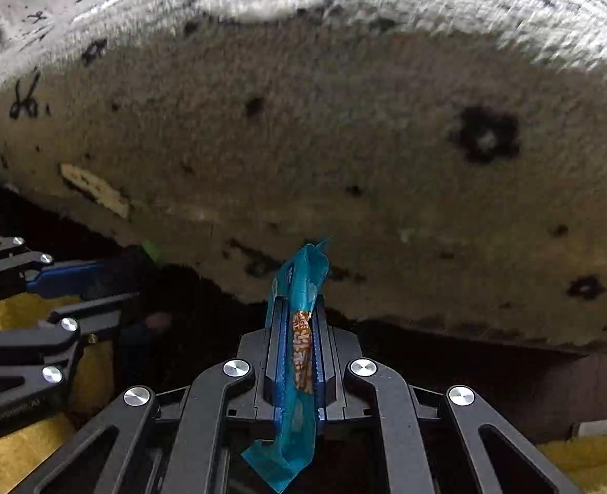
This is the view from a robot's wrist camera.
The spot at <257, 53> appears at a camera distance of 122 millimeters.
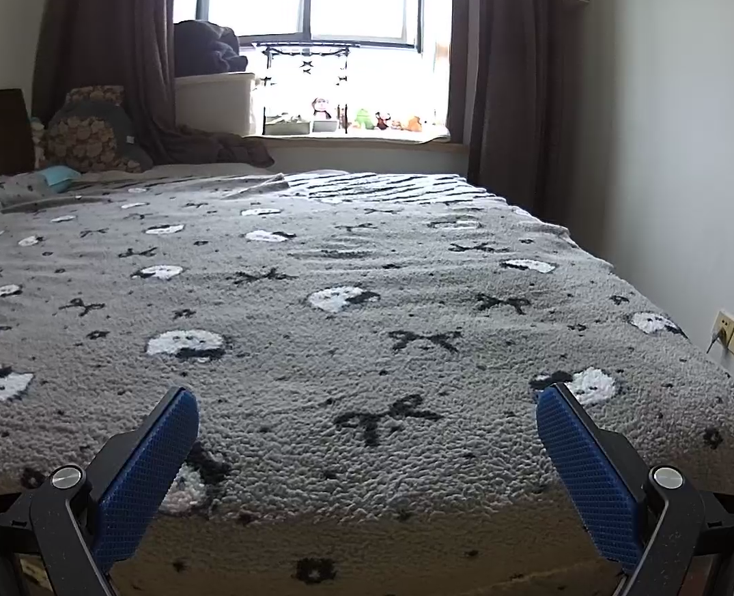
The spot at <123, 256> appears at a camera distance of 697 millimeters.
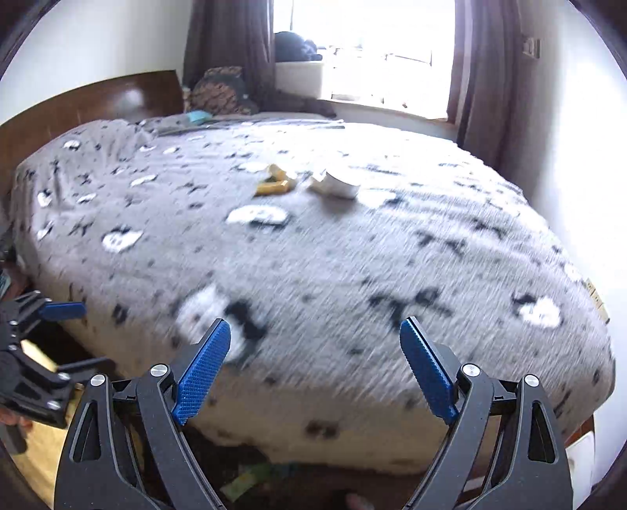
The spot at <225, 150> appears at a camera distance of 679 millimeters.
